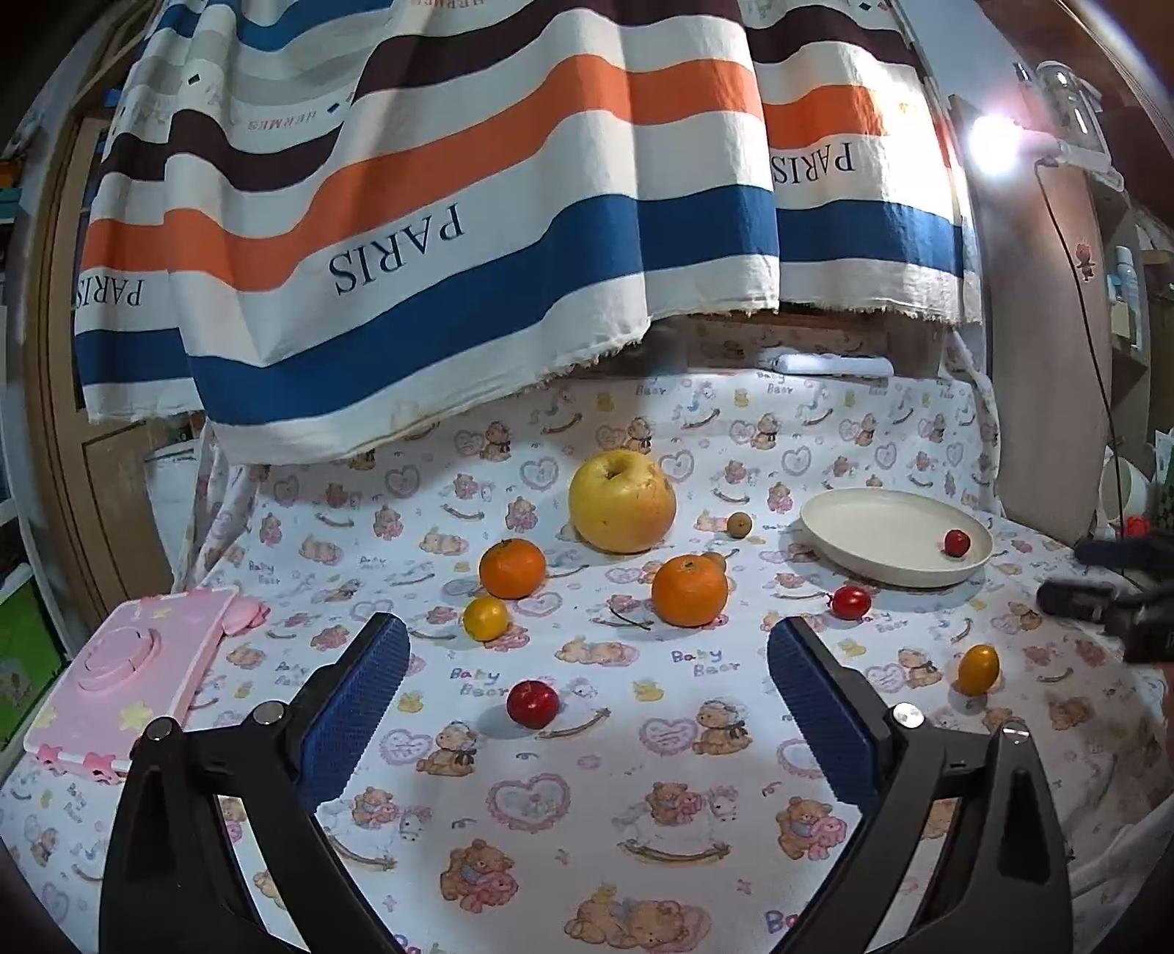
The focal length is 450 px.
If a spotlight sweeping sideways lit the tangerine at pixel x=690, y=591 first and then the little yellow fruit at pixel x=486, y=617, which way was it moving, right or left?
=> left
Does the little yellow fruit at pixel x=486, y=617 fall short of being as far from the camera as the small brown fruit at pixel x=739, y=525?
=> yes
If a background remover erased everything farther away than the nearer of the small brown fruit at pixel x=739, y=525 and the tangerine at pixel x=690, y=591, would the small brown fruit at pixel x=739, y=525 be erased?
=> yes
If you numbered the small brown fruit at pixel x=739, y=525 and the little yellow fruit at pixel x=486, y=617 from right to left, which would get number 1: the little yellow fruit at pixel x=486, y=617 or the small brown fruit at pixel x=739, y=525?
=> the small brown fruit
